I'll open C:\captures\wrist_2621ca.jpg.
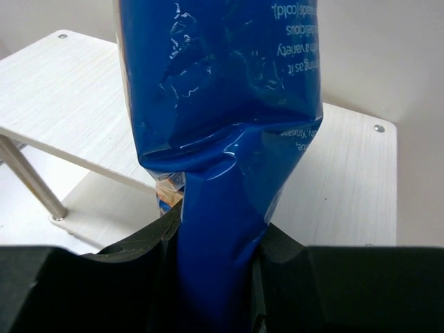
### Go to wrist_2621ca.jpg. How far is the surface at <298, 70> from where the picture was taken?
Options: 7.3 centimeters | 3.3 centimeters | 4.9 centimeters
7.3 centimeters

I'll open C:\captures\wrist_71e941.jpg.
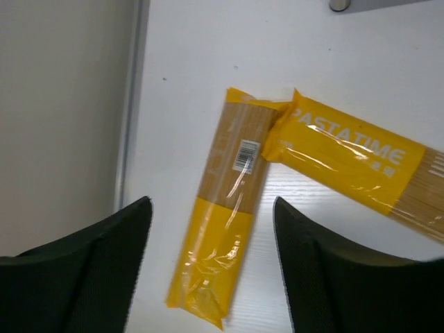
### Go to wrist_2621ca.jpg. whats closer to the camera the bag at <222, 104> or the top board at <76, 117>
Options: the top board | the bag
the bag

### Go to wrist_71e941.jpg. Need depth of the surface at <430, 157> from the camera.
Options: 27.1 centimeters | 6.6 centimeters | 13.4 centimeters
27.1 centimeters

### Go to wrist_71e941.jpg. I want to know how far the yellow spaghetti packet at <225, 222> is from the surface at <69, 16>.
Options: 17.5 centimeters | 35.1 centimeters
35.1 centimeters

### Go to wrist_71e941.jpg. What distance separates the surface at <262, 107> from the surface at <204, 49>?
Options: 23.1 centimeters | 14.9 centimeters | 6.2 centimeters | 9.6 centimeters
14.9 centimeters

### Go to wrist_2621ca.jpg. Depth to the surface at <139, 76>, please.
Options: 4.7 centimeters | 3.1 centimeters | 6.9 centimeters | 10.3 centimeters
6.9 centimeters

